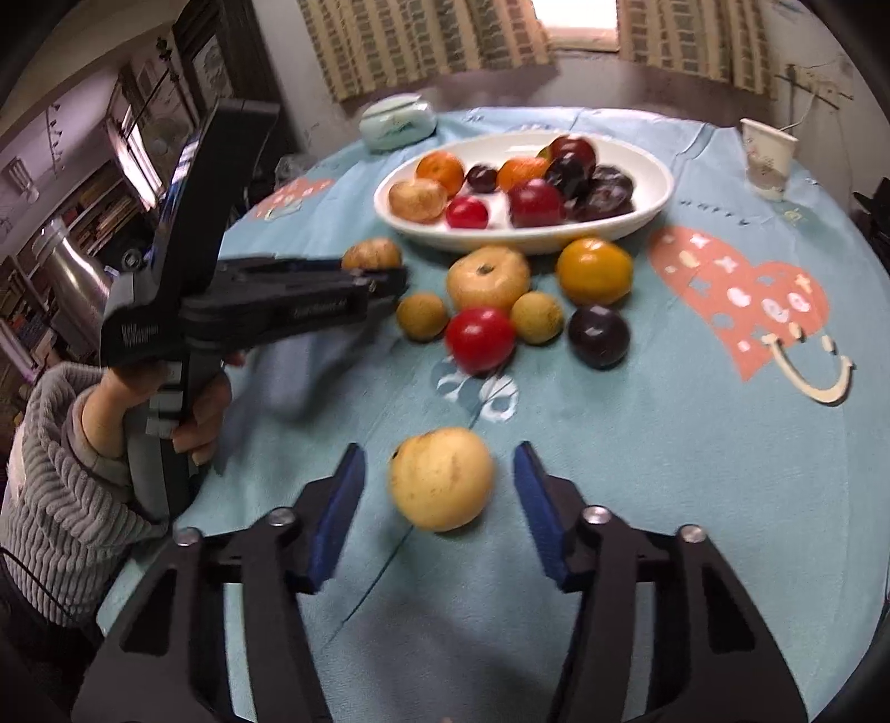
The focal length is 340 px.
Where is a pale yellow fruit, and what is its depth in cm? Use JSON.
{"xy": [441, 479], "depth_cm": 10.4}
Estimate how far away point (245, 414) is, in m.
0.185
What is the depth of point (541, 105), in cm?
84.3
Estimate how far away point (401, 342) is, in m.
0.193
